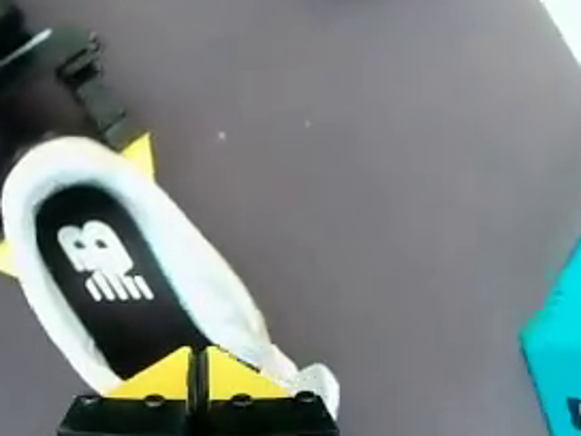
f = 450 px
Find the real distance, not the image one, between the spot at 227,90 and the black insole at 105,263. Roughly is fine. -> 15 centimetres
Find the real distance, not the image one, between the spot at 496,379 and the spot at 496,349. Roughly is fine. -> 3 centimetres
Find the real distance, not the image one, between the spot at 462,191 and the spot at 146,281. Roughly is fine. -> 28 centimetres
Find the real distance, not the image one, between the spot at 90,287 and the spot at 135,411. Roughly is fine. -> 18 centimetres
distance camera the black insole at 105,263
Roughly is fine. -> 24 centimetres
